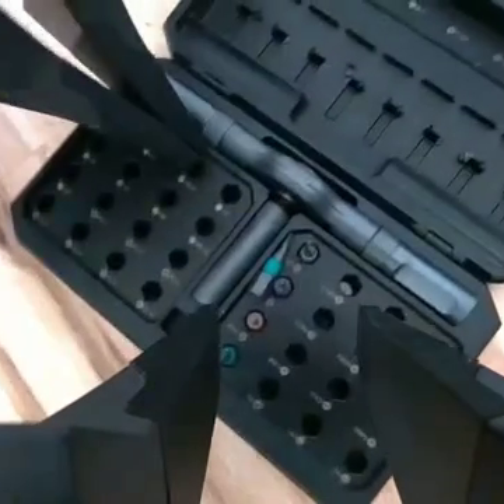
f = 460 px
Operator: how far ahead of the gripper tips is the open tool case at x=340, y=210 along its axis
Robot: 5.9 cm
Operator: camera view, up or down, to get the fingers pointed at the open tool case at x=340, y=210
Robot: Up
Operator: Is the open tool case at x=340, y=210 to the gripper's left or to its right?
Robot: Right
